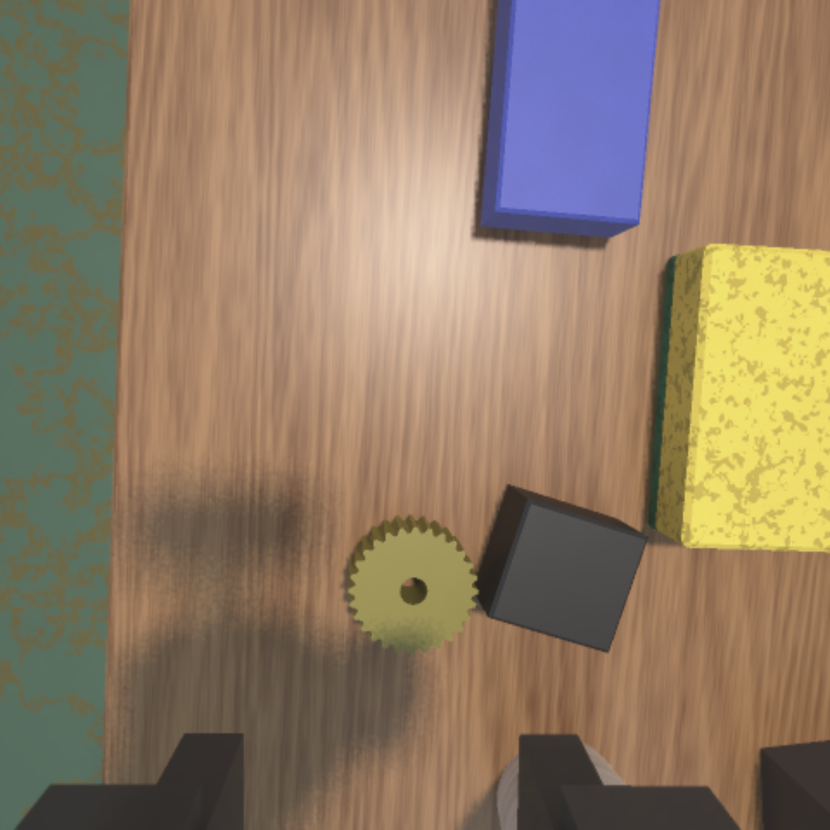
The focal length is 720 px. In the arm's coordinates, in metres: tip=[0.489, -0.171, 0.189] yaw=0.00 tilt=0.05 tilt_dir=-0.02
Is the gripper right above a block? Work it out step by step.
Block: pixel (559, 569)
Going straight down, the gripper lands at: (363, 574)
Error right in the image ≈ 0.064 m
Error up in the image ≈ 0.005 m
Image right, in the arm's axes = (cos(yaw), sin(yaw)) = (cos(0.00), sin(0.00)) = (1.000, 0.000)
Image up, in the arm's axes = (-sin(yaw), cos(yaw)) = (0.000, 1.000)
Move = error right × image right + error up × image up = 0.064 × (1.000, 0.000) + 0.005 × (0.000, 1.000) = (0.064, 0.005) m
Target = tip + move = (0.489, -0.171) + (0.064, 0.005) = (0.553, -0.166) m
Distance to move = √(0.064² + 0.005²) = 0.064 m
Lined up (within 0.02 m)? 0.064 ≥ 0.02, so no
